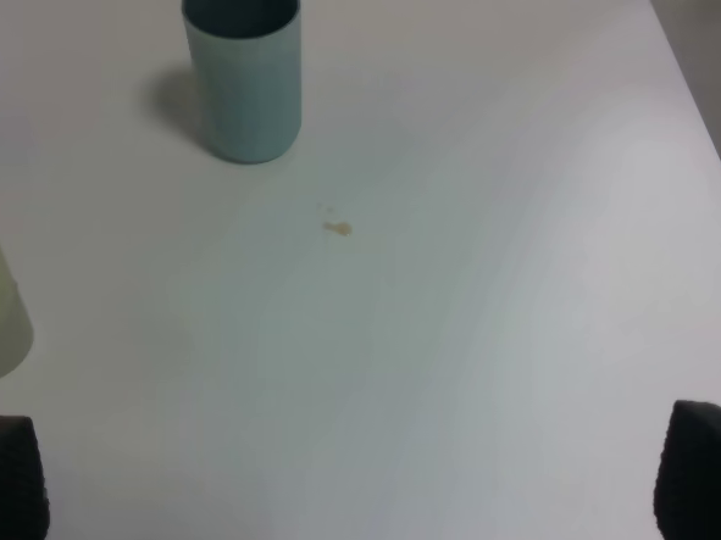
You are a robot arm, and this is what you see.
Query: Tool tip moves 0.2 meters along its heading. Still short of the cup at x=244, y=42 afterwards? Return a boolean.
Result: True
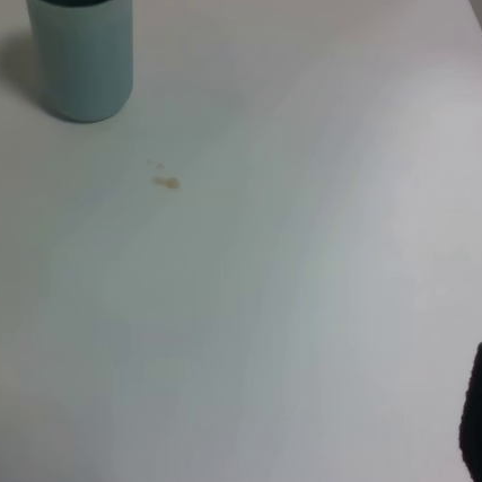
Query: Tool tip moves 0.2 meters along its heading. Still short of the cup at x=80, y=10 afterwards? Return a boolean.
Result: True
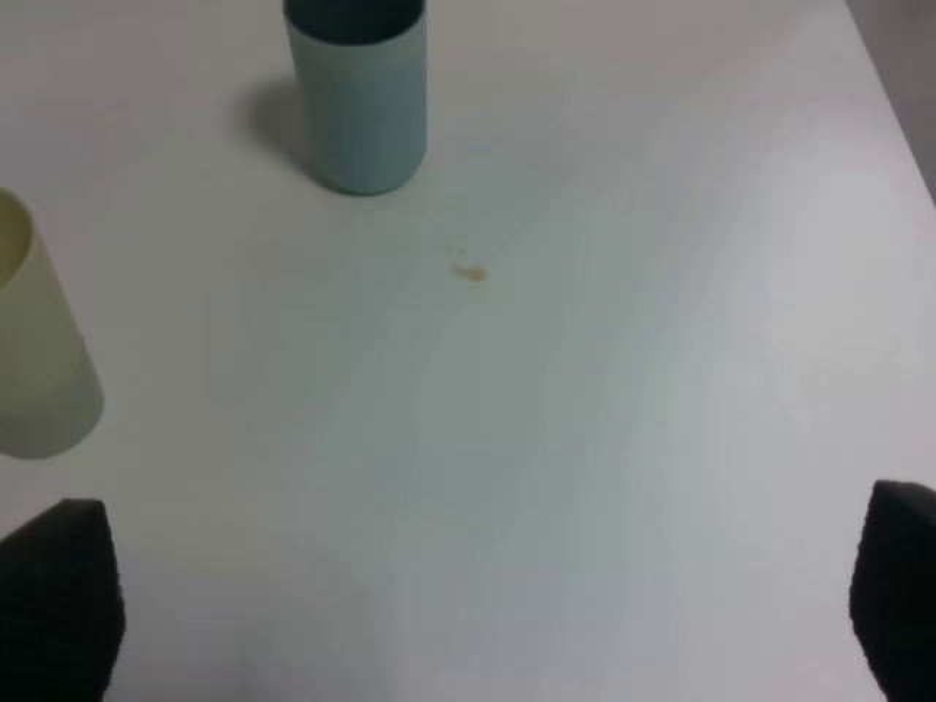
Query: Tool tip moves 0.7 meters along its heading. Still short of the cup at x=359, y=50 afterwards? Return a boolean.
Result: False
